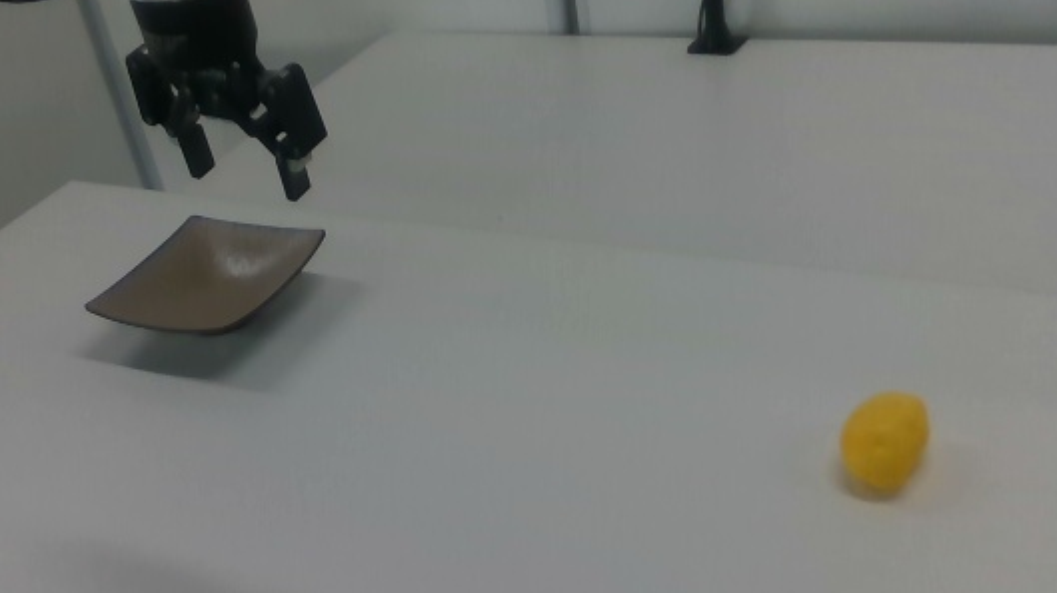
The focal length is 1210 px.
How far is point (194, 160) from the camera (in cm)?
91.4
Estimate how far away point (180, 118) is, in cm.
87.3
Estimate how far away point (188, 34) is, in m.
0.789
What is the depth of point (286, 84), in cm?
81.3
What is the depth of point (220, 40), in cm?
79.9
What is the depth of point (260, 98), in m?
0.849
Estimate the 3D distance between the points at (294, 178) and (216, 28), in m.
0.124
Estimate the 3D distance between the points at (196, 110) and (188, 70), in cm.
6.5
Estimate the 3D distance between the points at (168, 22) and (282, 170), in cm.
13.3
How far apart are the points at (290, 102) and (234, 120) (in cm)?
5.1
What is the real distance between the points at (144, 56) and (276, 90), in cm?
12.5
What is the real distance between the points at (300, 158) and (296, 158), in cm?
0.7
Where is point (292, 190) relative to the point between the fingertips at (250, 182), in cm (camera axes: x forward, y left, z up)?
-3.4, -3.6, -0.9
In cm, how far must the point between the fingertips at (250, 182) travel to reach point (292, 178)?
5.4
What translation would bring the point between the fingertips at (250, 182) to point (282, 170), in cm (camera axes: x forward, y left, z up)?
-4.6, -3.1, 0.4
